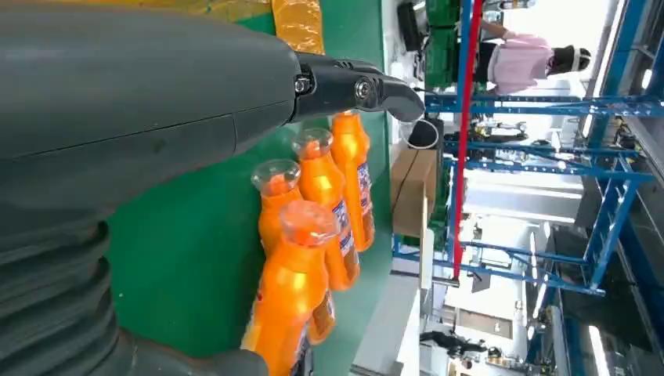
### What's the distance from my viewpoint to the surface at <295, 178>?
Roughly 402 mm

